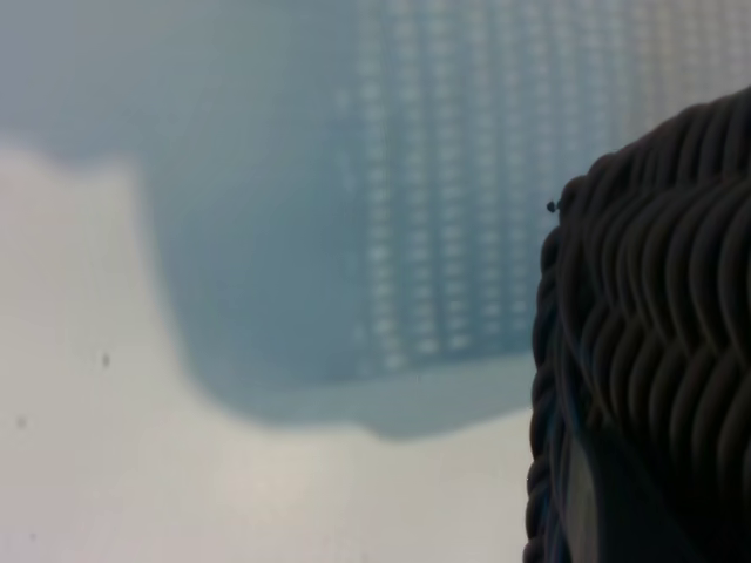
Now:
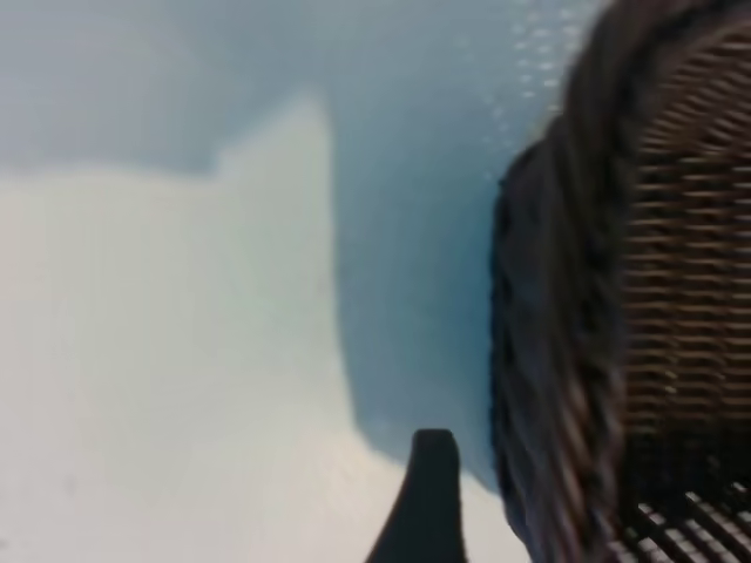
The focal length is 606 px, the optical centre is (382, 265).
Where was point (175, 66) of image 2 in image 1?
out of view
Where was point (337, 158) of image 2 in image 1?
[388, 63]
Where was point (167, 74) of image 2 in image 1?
out of view
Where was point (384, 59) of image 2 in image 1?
out of view
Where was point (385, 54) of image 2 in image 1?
out of view
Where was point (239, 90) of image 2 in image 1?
out of view
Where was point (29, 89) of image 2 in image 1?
out of view
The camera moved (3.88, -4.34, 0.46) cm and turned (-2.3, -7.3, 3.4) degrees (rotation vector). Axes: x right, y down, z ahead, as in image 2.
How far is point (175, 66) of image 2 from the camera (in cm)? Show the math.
In image 1: out of view, so can't triangulate
Estimated depth: about 17.8 cm
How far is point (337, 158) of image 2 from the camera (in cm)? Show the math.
In image 1: (388, 63)
Lens distortion: small
Corrected for the turn = (388, 63) rotated by (2.3, 7.3, -3.4) degrees = (453, 31)
Shift in y = 31 - 158 = -127 px
Pixels from centre = 31 - 265 = -234 px
Depth = (focal length * move down - pixels from centre * move ahead) / shift = (606 * (-4.34) - (-234) * 0.46) / (-127) = (-2630.04 - (-107.64)) / (-127) = -2522.4 / (-127) = 19.9 cm
